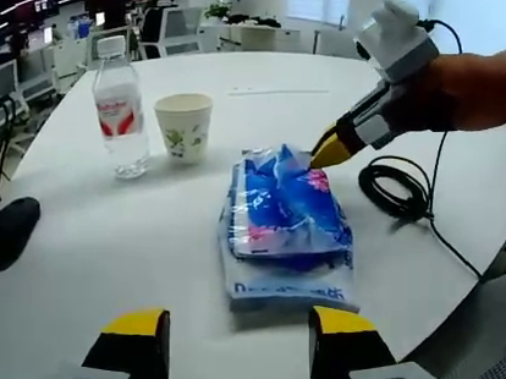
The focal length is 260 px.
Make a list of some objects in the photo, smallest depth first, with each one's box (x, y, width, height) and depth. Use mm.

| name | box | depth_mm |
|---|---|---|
| blue tissue pack | [219, 145, 139, 167] | 210 |
| clear plastic bottle | [93, 37, 56, 141] | 238 |
| paper cup | [155, 94, 58, 70] | 286 |
| gray mesh chair | [313, 29, 48, 31] | 1442 |
| gray mesh chair | [81, 26, 51, 45] | 1961 |
| gray mesh chair | [139, 7, 63, 53] | 1971 |
| green potted plant | [204, 1, 27, 20] | 2956 |

